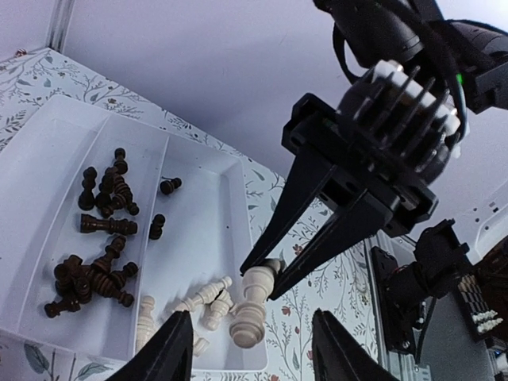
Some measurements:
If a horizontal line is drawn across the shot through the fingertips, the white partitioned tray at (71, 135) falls above it.
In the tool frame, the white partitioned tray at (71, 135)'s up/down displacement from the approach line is 2.5 centimetres up.
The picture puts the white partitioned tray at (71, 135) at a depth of 27.6 centimetres.
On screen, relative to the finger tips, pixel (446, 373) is lower.
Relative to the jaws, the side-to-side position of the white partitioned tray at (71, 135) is 21.9 centimetres left.
